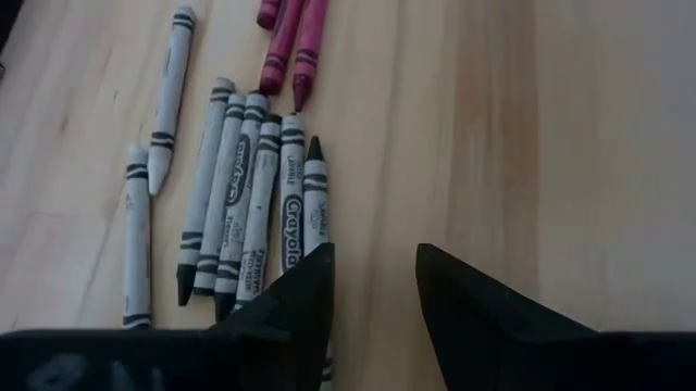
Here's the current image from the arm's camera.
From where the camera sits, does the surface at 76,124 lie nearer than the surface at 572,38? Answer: No
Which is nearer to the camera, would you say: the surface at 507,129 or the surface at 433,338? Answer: The surface at 433,338
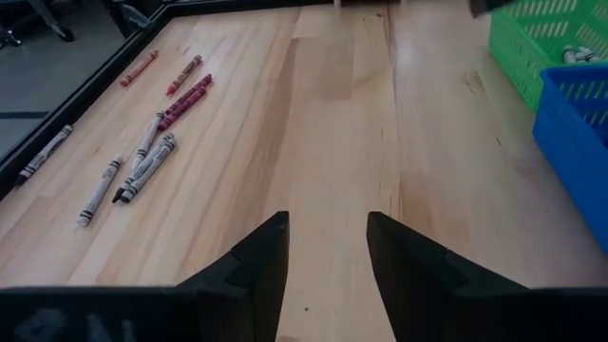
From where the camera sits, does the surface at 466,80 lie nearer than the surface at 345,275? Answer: No
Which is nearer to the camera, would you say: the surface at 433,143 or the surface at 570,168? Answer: The surface at 570,168
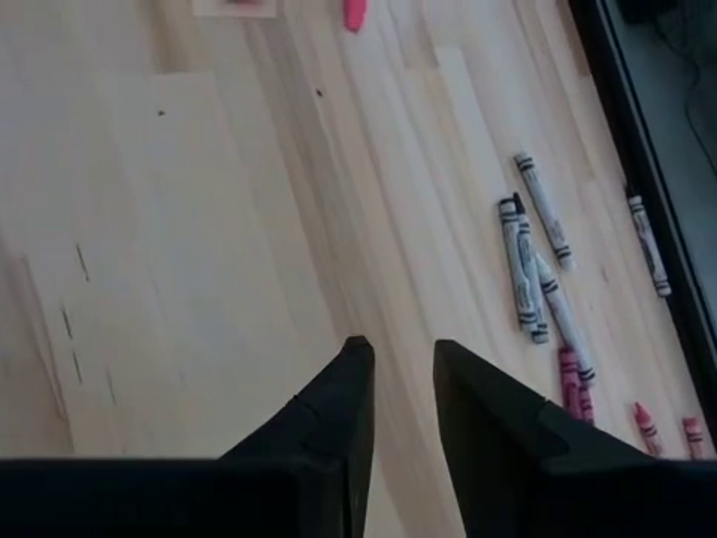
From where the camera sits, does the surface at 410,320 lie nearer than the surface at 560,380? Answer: Yes
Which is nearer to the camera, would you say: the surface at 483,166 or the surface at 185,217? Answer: The surface at 185,217
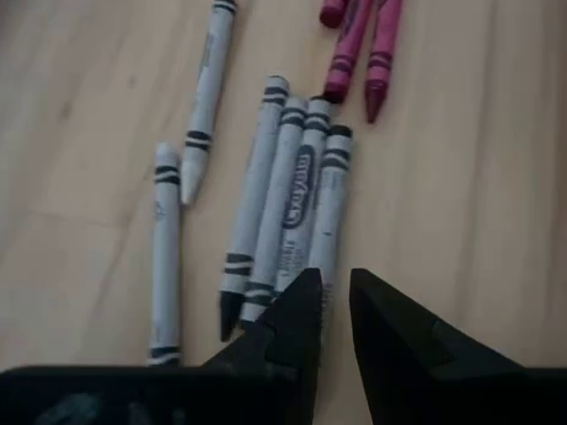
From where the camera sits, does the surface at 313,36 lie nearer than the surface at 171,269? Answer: No
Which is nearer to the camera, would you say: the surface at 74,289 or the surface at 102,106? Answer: The surface at 74,289
